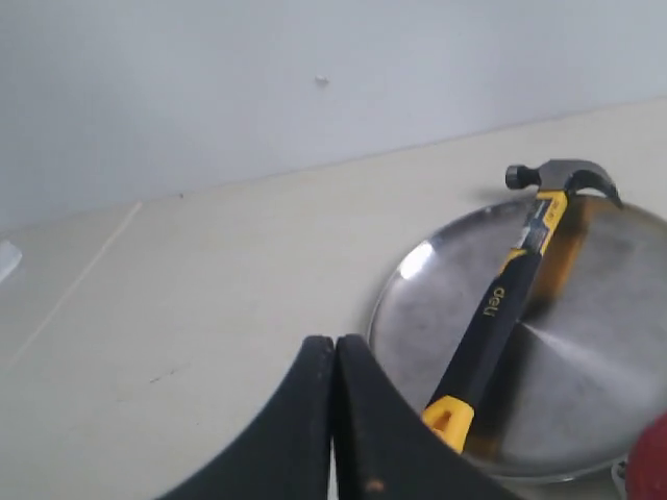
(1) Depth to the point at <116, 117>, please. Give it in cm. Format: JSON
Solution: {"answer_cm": 82.7}
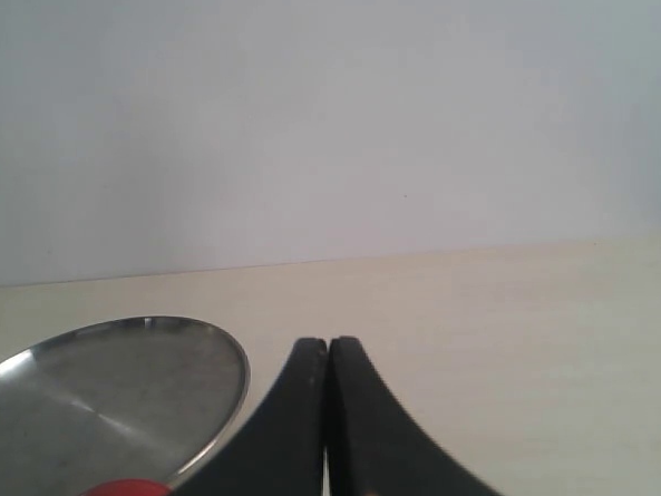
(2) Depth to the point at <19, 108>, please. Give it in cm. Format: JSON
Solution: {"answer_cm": 61.1}
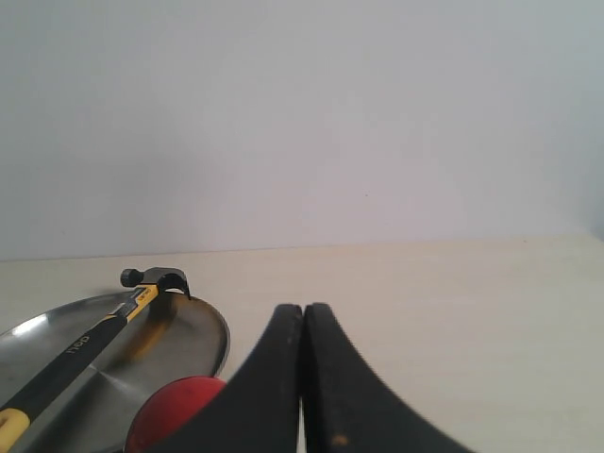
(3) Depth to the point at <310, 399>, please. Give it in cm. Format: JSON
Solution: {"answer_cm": 9.6}
